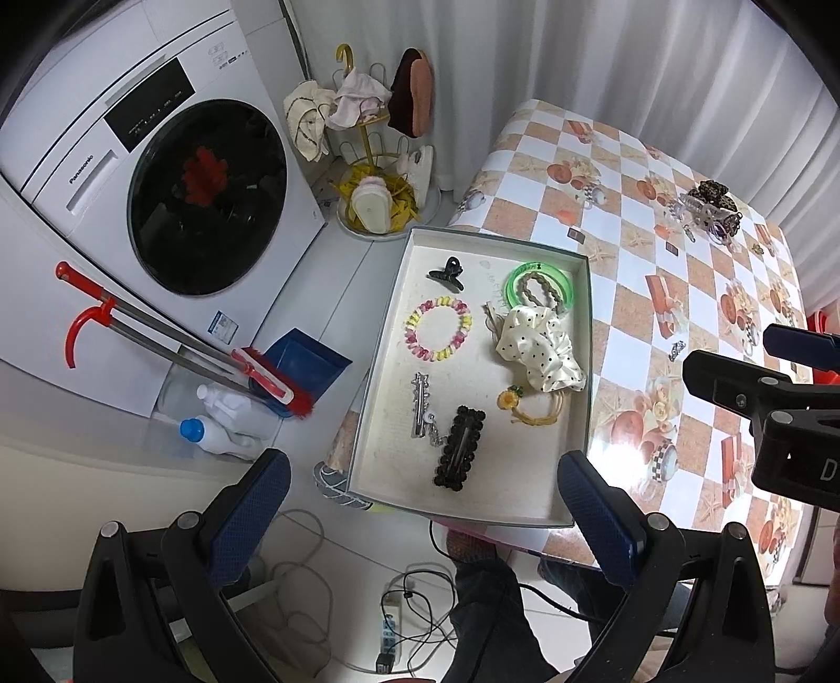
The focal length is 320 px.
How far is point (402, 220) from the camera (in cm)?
106.5
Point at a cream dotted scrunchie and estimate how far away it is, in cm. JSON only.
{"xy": [541, 350], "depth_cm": 27.4}
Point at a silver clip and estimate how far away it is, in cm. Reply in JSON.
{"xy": [420, 407], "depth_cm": 31.5}
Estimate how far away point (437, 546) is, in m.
0.78
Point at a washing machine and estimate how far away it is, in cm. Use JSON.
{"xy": [200, 195], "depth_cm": 53.4}
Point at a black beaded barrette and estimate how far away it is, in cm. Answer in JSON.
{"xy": [460, 447], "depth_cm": 29.8}
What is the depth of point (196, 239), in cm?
58.7
